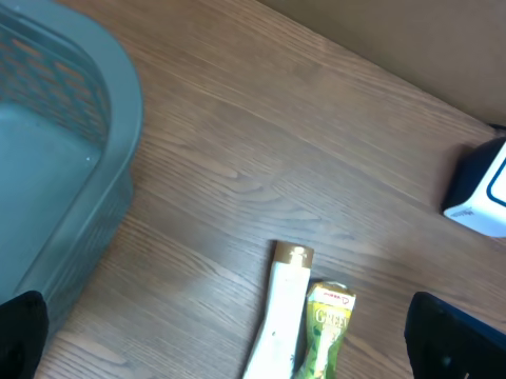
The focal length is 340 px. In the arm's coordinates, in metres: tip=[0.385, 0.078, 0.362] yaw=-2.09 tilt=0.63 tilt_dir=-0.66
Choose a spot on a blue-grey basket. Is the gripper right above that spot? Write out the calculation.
Blue-grey basket: pixel (44, 153)
Where the gripper would land: (191, 261)
Error right in the picture ≈ -0.197 m
Error up in the picture ≈ 0.139 m
Picture right, in the arm's axes = (cos(yaw), sin(yaw)) = (cos(-2.09), sin(-2.09)) = (-0.496, -0.868)
Picture up, in the arm's axes = (-sin(yaw), cos(yaw)) = (0.868, -0.496)
Move = error right × picture right + error up × picture up = -0.197 × (-0.496, -0.868) + 0.139 × (0.868, -0.496) = (0.218, 0.102) m
Goal = tip + move = (0.385, 0.078) + (0.218, 0.102) = (0.603, 0.180) m
Distance to move = √(0.218² + 0.102²) = 0.241 m
Lined up (within 0.02 m)? 0.241 ≥ 0.02, so no
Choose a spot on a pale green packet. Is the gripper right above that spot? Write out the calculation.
Pale green packet: pixel (330, 299)
Where the gripper would land: (191, 261)
Error right in the picture ≈ 0.169 m
Error up in the picture ≈ -0.043 m
Picture right, in the arm's axes = (cos(yaw), sin(yaw)) = (cos(-2.09), sin(-2.09)) = (-0.496, -0.868)
Picture up, in the arm's axes = (-sin(yaw), cos(yaw)) = (0.868, -0.496)
Move = error right × picture right + error up × picture up = 0.169 × (-0.496, -0.868) + (-0.043) × (0.868, -0.496) = (-0.121, -0.125) m
Goal = tip + move = (0.385, 0.078) + (-0.121, -0.125) = (0.264, -0.047) m
Distance to move = √((-0.121)² + (-0.125)²) = 0.174 m
Lined up (within 0.02 m)? 0.174 ≥ 0.02, so no
